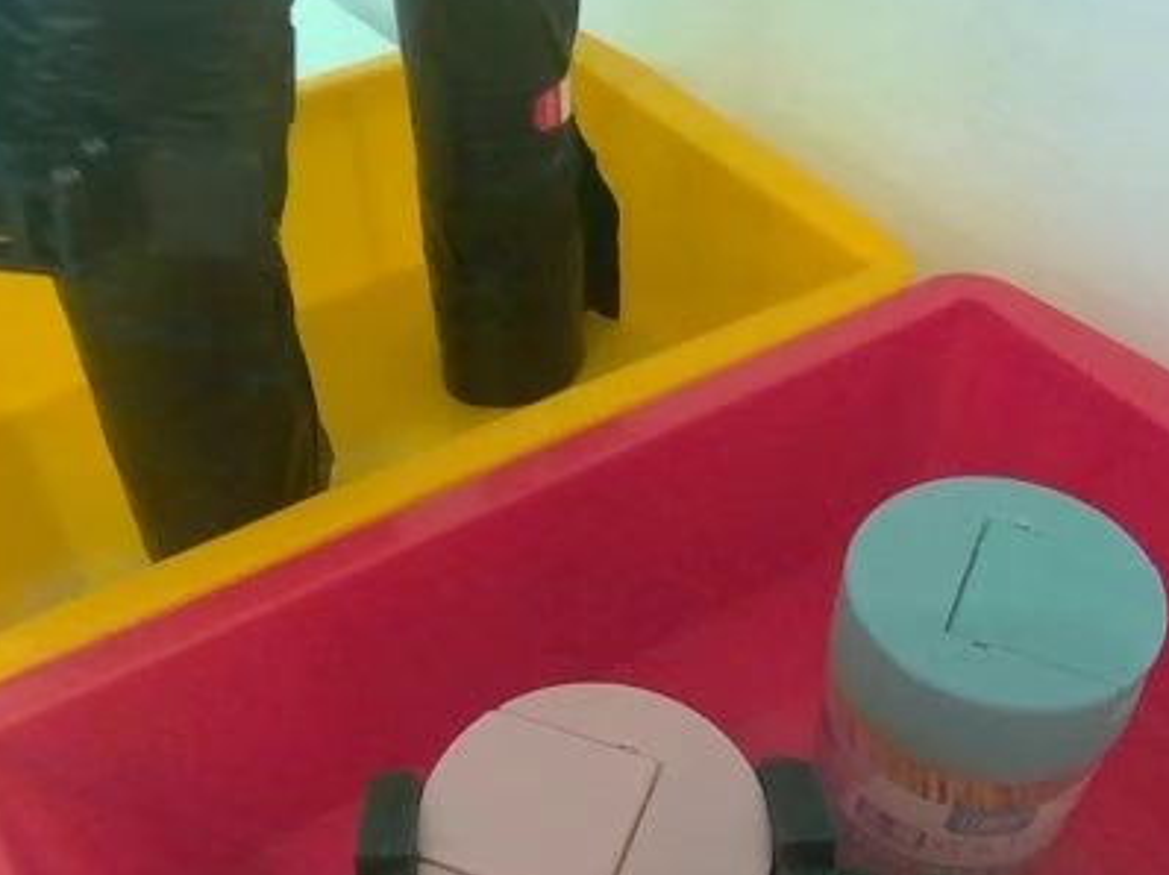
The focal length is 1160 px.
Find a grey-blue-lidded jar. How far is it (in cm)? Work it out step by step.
Pixel: (1000, 615)
Edge pixels: (832, 654), (1130, 717)
Apparent size = sqrt((1130 - 832)^2 + (717 - 654)^2) = 305 px
Physical size ≈ 4.5 cm
Distance = focal length * physical size / apparent size = 1160 * 4.5 / 305 = 17.1 cm
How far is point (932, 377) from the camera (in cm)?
26.1
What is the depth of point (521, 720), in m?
0.173
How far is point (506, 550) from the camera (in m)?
0.227
